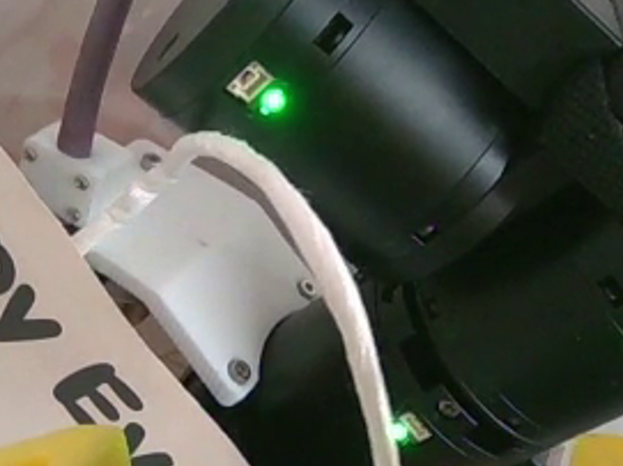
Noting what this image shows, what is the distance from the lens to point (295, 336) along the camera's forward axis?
0.21 meters

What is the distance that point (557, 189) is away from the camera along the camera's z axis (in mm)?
155

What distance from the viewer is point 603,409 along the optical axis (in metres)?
0.17

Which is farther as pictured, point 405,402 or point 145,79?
point 405,402

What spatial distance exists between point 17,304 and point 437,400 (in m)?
0.09

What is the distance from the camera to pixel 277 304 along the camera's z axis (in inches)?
9.12

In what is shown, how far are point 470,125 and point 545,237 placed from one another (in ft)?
0.11

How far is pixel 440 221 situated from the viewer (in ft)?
0.50

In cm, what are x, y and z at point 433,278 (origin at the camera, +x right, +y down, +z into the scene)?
(2.5, 0.9, 18.3)

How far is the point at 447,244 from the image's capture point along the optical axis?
6.08 inches

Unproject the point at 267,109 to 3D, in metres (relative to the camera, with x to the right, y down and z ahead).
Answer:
(-0.007, -0.020, 0.142)

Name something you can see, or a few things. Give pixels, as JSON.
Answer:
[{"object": "white cord handle", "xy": [366, 363]}]

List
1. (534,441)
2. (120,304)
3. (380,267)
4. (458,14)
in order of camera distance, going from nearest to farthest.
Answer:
(458,14) → (380,267) → (534,441) → (120,304)

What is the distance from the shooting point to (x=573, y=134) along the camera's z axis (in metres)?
0.14

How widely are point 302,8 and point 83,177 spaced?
0.09 m

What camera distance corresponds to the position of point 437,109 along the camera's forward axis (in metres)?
0.14

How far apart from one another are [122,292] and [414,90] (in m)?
0.10

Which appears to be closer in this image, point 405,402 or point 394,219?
point 394,219
